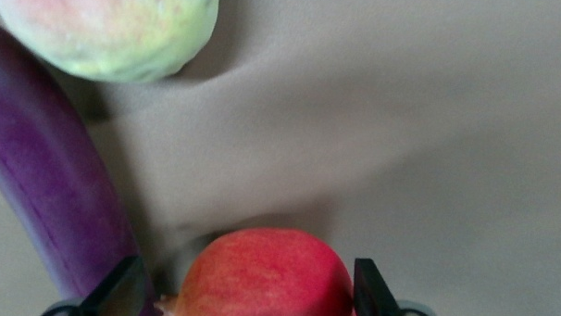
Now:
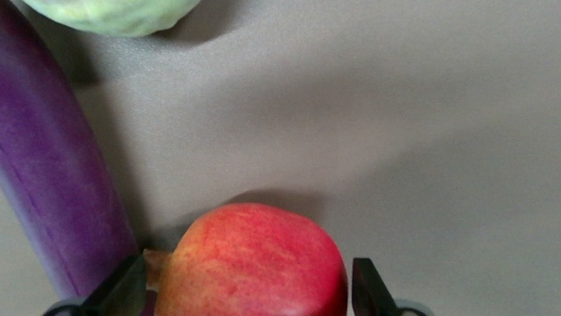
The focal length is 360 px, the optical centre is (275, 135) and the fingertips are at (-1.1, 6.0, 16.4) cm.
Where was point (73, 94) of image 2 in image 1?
[87, 134]
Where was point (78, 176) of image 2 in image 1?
[92, 211]
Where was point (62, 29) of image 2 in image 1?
[77, 79]
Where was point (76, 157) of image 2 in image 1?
[90, 193]
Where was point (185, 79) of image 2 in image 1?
[191, 113]
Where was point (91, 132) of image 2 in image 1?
[104, 168]
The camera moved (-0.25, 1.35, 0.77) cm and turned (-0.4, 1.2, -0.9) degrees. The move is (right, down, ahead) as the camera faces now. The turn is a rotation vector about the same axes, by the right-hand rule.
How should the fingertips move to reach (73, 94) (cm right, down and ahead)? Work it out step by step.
Match in image 1: (87, 134)
Lens distortion: small
Corrected for the turn = (87, 134) rotated by (0.4, -1.2, 0.9) degrees = (77, 128)
Shift in y = 128 − 94 = 34 px
Pixels from centre = 128 − 135 = -7 px
Depth = (focal length × move down − pixels from centre × move ahead) / shift = (360 × 1.35 − (-7) × 0.77) / 34 = (486 − (-5.39)) / 34 = 491.39 / 34 = 14.5 cm
Right of the camera = (x − centre x) × depth / focal length = (73 − 275) × 14.5 / 360 = -8.1 cm
Down from the camera = (y − centre y) × depth / focal length = (94 − 135) × 14.5 / 360 = -1.7 cm
From the fingertips = (right, down, depth) − fingertips = (-8.1, -1.7, 14.5) − (-1.1, 6.0, 16.4) = (-7.0, -7.7, -1.9) cm
Between the fingers? no
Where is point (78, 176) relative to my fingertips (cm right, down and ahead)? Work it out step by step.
Match in image 1: (92, 211)
Lens distortion: small
Corrected for the turn = (92, 211) rotated by (0.4, -1.2, 0.9) degrees = (82, 206)
Shift in y = 206 − 176 = 30 px
Pixels from centre = 206 − 135 = 71 px
Depth = (focal length × move down − pixels from centre × move ahead) / shift = (360 × 1.35 − 71 × 0.77) / 30 = (486 − 54.67) / 30 = 431.33 / 30 = 14.4 cm
Right of the camera = (x − centre x) × depth / focal length = (78 − 275) × 14.4 / 360 = -7.9 cm
Down from the camera = (y − centre y) × depth / focal length = (176 − 135) × 14.4 / 360 = 1.6 cm
From the fingertips = (right, down, depth) − fingertips = (-7.9, 1.6, 14.4) − (-1.1, 6.0, 16.4) = (-6.8, -4.4, -2.0) cm
Between the fingers? no
